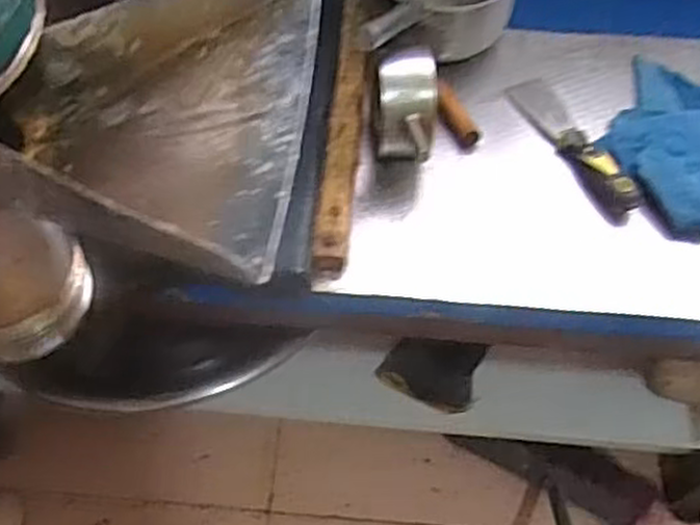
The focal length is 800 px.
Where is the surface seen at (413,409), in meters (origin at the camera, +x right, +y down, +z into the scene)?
(0.091, 0.211, 1.157)

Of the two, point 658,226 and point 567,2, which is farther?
point 567,2

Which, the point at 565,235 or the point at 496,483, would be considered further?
the point at 496,483

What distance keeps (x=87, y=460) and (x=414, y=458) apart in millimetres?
485

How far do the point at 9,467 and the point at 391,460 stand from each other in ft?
1.854

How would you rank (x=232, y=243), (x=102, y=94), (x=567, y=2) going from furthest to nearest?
(x=567, y=2) → (x=102, y=94) → (x=232, y=243)

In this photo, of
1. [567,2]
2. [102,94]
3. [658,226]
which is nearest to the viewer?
[102,94]

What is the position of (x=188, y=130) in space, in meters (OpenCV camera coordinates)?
(-0.069, -0.057, 0.344)

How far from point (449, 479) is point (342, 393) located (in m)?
0.199

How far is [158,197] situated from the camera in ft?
1.067

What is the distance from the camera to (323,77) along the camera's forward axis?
2.720ft

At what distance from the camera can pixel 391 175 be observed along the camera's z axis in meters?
0.820

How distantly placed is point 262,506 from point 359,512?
0.139m

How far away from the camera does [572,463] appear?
45.01 inches

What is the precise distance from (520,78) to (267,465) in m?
0.662

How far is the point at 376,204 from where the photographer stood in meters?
0.829

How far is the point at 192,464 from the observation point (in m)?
1.181

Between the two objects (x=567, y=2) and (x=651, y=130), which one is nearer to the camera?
(x=651, y=130)

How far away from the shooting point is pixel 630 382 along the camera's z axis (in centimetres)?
115.7

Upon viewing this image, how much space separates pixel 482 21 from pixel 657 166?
0.236m

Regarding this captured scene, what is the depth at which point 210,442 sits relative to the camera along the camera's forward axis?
3.948 feet

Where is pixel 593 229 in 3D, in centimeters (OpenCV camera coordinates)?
(23.8, -3.2, 79.8)

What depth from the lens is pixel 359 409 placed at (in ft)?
3.777
